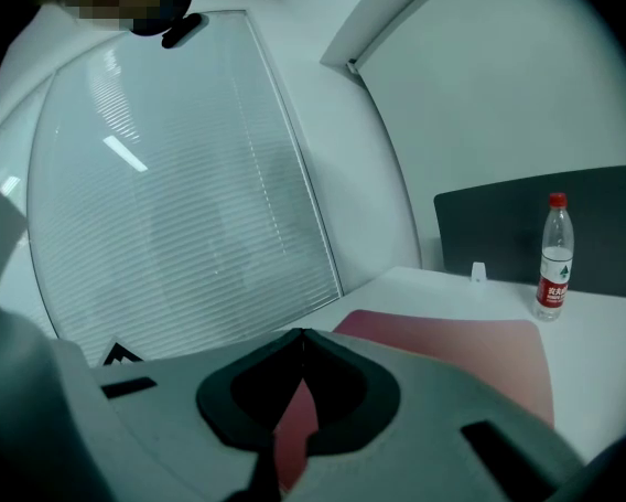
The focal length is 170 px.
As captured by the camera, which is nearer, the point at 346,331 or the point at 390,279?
the point at 346,331

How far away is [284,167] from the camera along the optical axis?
0.531 meters

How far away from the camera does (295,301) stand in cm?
57.0

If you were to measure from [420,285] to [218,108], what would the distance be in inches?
35.73

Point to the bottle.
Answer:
(553,260)

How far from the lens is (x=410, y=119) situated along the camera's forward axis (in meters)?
0.501

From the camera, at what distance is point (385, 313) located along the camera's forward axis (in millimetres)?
403

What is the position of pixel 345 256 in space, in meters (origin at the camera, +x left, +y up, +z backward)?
(-0.120, -0.020, -0.605)

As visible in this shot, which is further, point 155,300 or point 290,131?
point 290,131

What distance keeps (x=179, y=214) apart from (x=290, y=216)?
357mm

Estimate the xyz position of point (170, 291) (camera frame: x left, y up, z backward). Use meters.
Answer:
(0.436, -0.128, -0.402)

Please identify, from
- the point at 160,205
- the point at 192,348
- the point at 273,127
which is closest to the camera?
the point at 160,205

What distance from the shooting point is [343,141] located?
0.586 m

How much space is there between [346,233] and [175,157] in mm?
642

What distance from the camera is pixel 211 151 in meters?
0.431

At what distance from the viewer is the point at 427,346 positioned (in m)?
0.259

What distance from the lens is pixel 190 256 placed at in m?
0.426

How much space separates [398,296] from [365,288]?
0.438 ft
